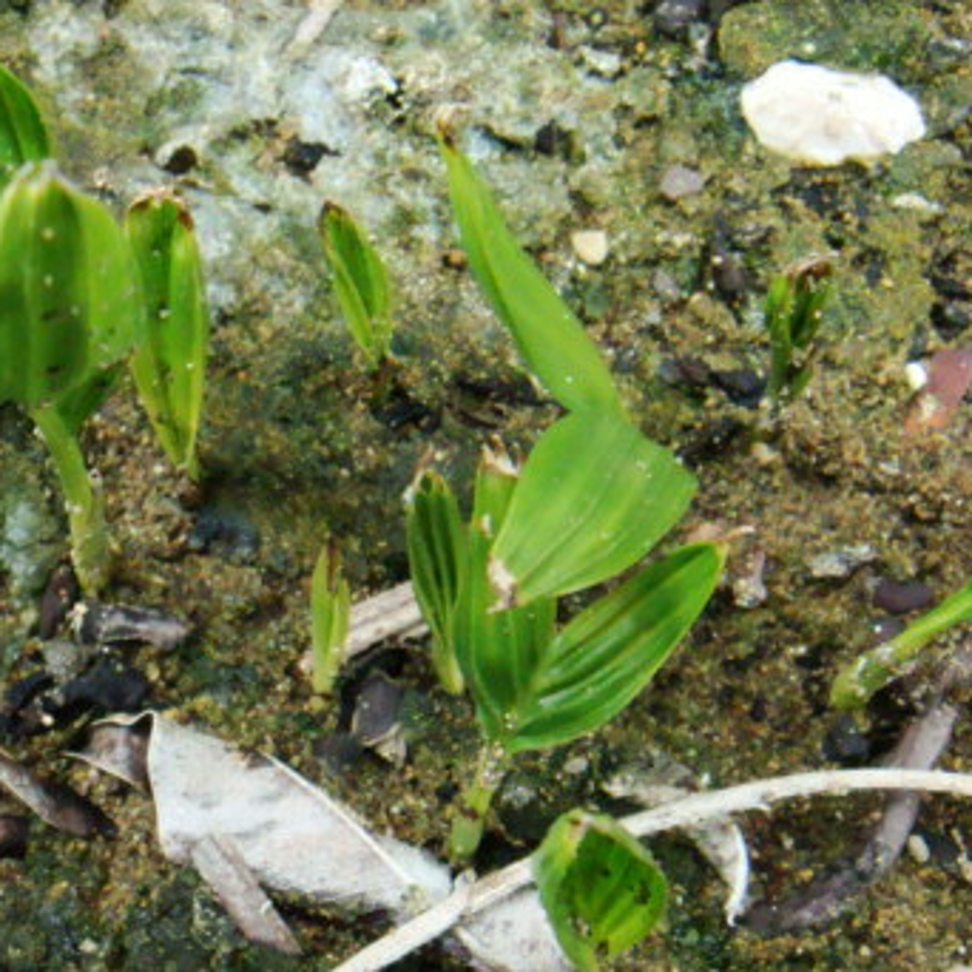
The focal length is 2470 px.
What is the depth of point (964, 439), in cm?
29.2
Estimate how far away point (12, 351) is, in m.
0.24
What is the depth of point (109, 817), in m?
0.27
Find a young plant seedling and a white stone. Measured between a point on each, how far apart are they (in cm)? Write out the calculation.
Young plant seedling: pixel (547, 535), depth ≈ 24.1 cm
White stone: pixel (831, 115), depth ≈ 30.8 cm
Difference in the image plane ≈ 7.3 cm
Depth difference = 30.8 - 24.1 = 6.7 cm
Straight-line distance = √(difference in the image plane² + depth difference²) = √(7.3² + 6.7²) = 9.9 cm
